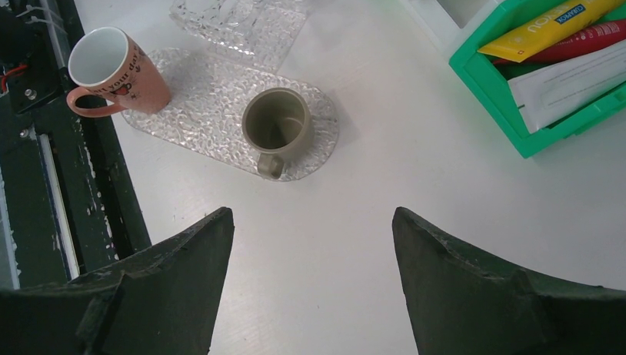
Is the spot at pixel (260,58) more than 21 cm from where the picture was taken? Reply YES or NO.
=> YES
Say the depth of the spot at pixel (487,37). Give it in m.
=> 0.295 m
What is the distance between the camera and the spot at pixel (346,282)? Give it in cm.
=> 31.5 cm
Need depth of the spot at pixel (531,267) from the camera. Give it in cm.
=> 28.9 cm
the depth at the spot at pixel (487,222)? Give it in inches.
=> 12.0 in
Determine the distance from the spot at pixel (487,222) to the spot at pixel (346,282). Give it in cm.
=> 14.3 cm
